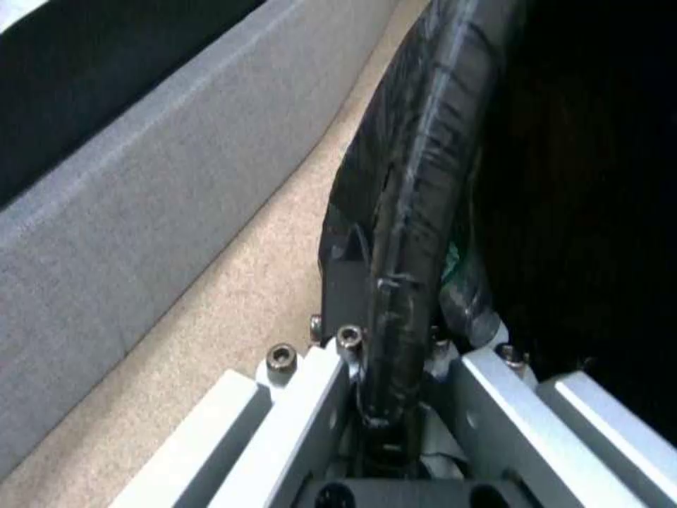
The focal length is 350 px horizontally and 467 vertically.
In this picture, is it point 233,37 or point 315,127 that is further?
point 315,127

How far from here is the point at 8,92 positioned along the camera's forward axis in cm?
27.0

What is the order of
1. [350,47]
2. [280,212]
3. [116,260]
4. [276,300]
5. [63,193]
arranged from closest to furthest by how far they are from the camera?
1. [63,193]
2. [116,260]
3. [276,300]
4. [280,212]
5. [350,47]

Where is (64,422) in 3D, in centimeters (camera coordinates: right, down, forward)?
(-30.3, 14.0, 37.5)

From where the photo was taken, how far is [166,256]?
1.364ft

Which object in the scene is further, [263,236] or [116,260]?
[263,236]

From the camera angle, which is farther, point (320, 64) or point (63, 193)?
point (320, 64)

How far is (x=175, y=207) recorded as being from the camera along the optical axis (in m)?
0.41

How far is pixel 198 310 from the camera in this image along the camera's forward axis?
43.5cm

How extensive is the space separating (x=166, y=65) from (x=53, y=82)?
11.5 cm

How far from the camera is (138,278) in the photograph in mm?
393

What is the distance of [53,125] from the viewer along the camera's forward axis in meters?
0.30

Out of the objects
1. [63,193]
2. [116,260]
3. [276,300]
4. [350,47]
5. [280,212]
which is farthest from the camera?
[350,47]

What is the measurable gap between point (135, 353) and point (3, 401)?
0.12 metres

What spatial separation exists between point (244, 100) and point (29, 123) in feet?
0.73

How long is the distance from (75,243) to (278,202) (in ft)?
0.87

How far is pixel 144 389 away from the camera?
0.39m

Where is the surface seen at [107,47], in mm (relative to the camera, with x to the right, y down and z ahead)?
(-221, -148, 323)

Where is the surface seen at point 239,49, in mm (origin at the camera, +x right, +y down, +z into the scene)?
(-124, -192, 427)

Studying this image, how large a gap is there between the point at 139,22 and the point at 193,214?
0.17 meters

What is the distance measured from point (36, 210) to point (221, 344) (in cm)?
19.9

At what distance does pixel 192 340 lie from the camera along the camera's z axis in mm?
412

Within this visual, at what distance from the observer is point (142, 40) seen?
1.152 feet
